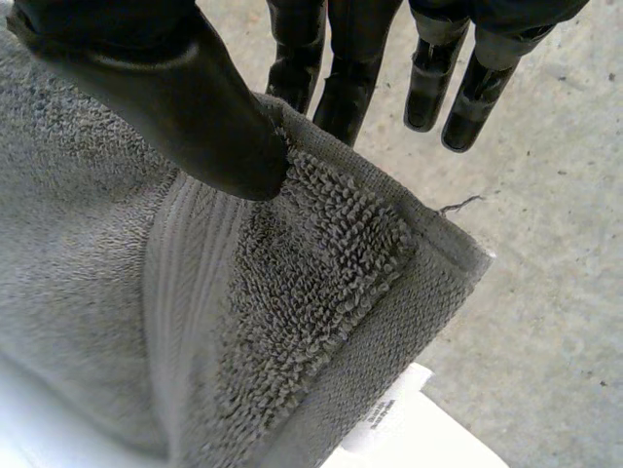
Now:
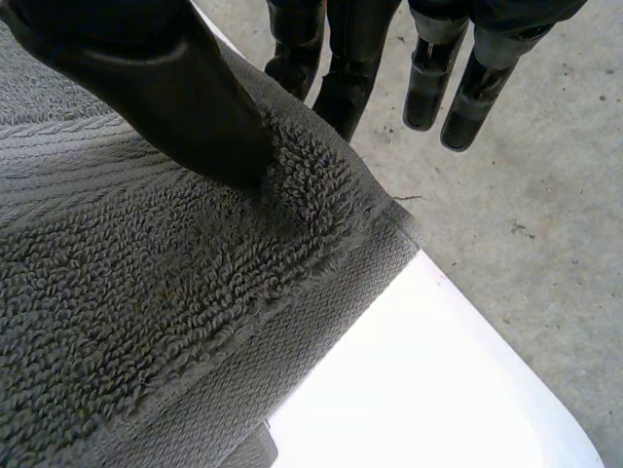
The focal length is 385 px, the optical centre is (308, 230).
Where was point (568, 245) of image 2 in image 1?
[472, 343]
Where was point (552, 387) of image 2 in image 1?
[488, 444]
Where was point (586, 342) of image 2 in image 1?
[500, 408]
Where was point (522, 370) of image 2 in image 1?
[460, 437]
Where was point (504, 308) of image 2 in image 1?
[443, 392]
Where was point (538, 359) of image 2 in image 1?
[474, 425]
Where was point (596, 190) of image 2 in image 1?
[478, 306]
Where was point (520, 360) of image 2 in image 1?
[461, 428]
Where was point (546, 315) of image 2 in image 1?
[471, 393]
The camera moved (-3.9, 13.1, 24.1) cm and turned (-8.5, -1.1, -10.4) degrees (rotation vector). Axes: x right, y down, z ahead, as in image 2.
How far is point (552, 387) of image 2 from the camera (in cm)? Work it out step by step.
Match in image 1: (488, 444)
Lens distortion: small
Without the rotation = (488, 444) rotated by (8.5, 1.1, 10.4) degrees = (450, 403)
Parallax in x = 450 − 552 = -102 px
Pixels from centre = 450 − 308 = 142 px
Depth = (focal length × move right − pixels from centre × move ahead) / parallax = (385 × (-3.9) − 142 × 24.1) / (-102) = (-1501.5 − 3422.2) / (-102) = -4923.7 / (-102) = 48.3 cm
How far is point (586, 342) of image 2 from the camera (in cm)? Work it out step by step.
Match in image 1: (500, 408)
Lens distortion: small
Without the rotation = (500, 408) rotated by (8.5, 1.1, 10.4) degrees = (469, 374)
Parallax in x = 469 − 586 = -117 px
Pixels from centre = 469 − 308 = 161 px
Depth = (focal length × move right − pixels from centre × move ahead) / parallax = (385 × (-3.9) − 161 × 24.1) / (-117) = (-1501.5 − 3880.1) / (-117) = -5381.6 / (-117) = 46.0 cm
